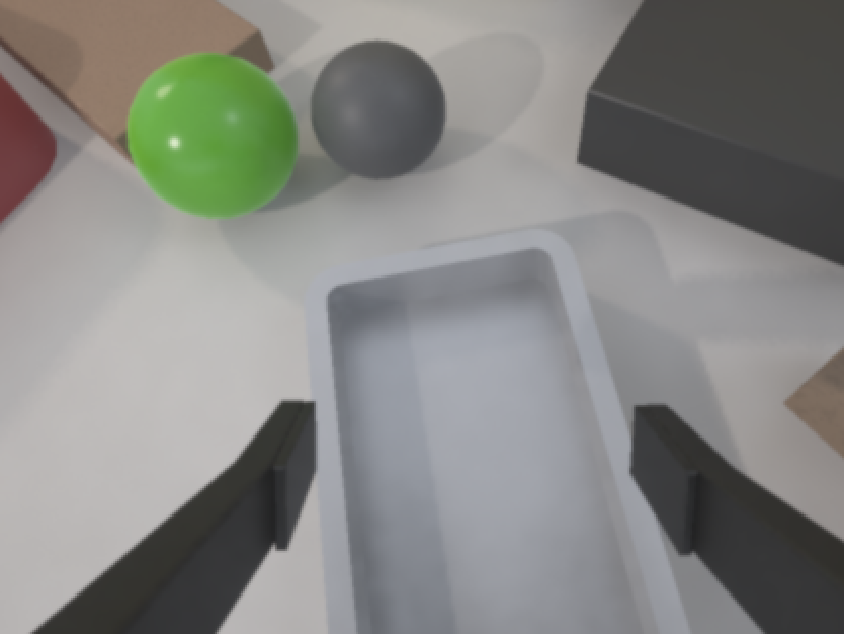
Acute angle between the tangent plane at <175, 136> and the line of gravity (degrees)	52
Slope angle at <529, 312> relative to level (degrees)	0
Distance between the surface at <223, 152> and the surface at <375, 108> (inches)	2.3
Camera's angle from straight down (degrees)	25
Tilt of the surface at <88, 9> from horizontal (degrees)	0
